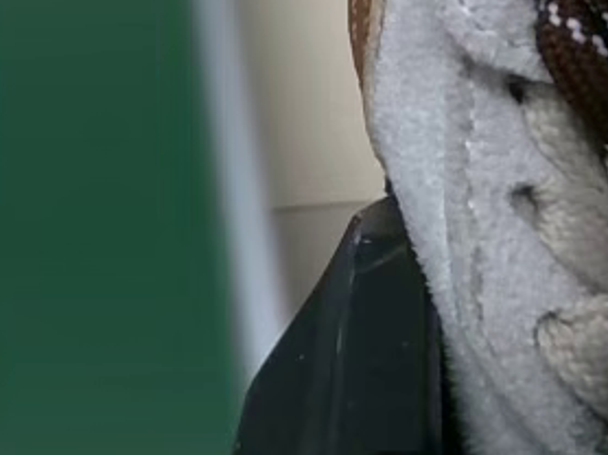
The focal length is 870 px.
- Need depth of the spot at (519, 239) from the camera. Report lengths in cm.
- Approximately 6.3 centimetres.
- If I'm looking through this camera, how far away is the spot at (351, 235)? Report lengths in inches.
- Approximately 2.9 inches.
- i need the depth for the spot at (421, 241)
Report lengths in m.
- Approximately 0.067 metres.
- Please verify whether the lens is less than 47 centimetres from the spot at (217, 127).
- Yep.
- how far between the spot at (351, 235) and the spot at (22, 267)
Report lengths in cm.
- Approximately 17.4 centimetres.
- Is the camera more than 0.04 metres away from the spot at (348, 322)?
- Yep.
